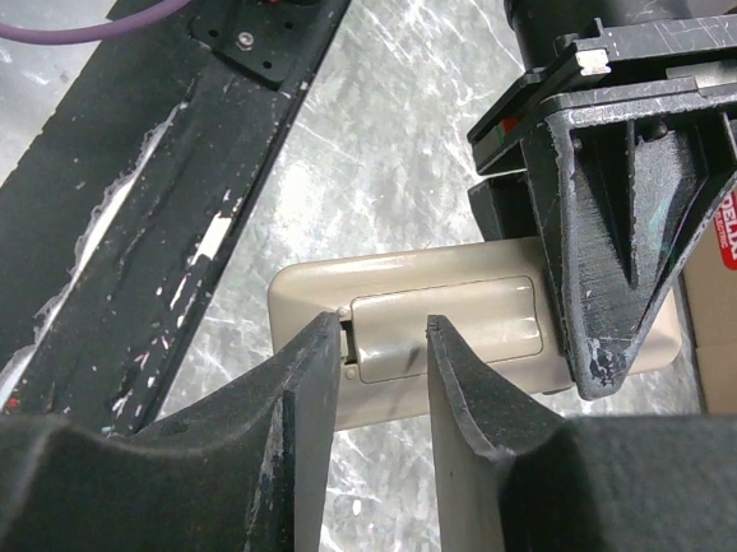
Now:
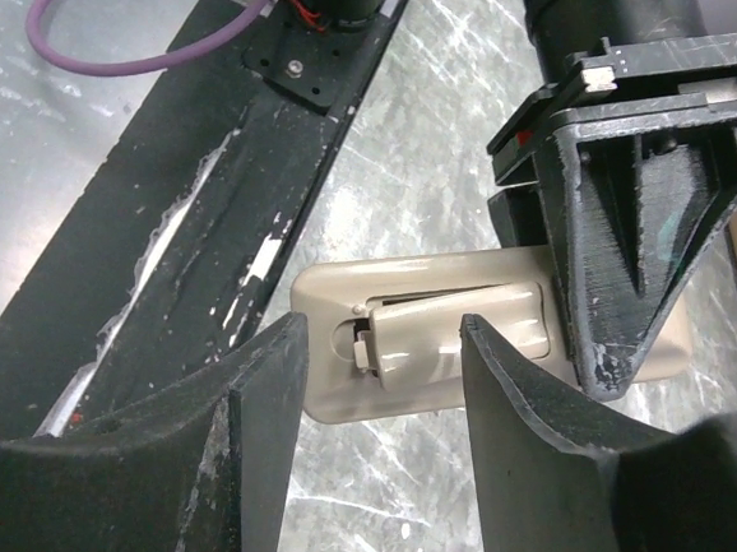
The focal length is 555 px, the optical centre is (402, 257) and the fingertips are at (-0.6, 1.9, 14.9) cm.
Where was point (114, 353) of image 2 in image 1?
[53, 336]
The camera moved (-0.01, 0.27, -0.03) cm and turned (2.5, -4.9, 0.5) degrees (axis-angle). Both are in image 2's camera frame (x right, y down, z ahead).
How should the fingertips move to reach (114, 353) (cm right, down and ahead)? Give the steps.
Same point in image 1: (53, 336)
Lens distortion: small
Corrected for the turn = (53, 336) rotated by (-2.5, 4.9, -0.5) degrees = (115, 359)
Disparity in y = 359 - 353 = 6 px, too small to triangulate
Depth ≈ 30.6 cm
Right of the camera ≈ -16.1 cm
Down from the camera ≈ 5.4 cm
From the fingertips = (right, down, depth) - fingertips = (-16.1, 5.4, 30.6) - (-0.6, 1.9, 14.9) = (-15.5, 3.5, 15.7) cm
Between the fingers? no
